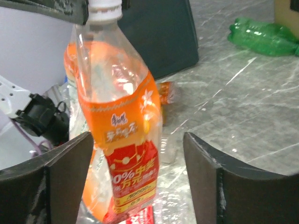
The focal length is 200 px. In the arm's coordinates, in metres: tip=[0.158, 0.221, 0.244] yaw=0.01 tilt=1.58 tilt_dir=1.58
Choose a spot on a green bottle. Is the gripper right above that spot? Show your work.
Green bottle: pixel (266, 39)
Going straight down, the gripper lands at: (138, 136)
Offset right in the image ≈ 0.194 m
Offset up in the image ≈ 0.307 m
Image right, in the arm's axes = (cos(yaw), sin(yaw)) = (cos(0.01), sin(0.01)) = (1.000, 0.010)
Image up, in the arm's axes = (-sin(yaw), cos(yaw)) = (-0.010, 1.000)
Move = offset right × image right + offset up × image up = 0.194 × (1.000, 0.010) + 0.307 × (-0.010, 1.000) = (0.191, 0.309) m
Target = tip + move = (0.158, 0.221) + (0.191, 0.309) = (0.349, 0.530) m
Length of the move = √(0.191² + 0.309²) = 0.363 m
Lined up (within 0.02 m)? 0.363 ≥ 0.02, so no
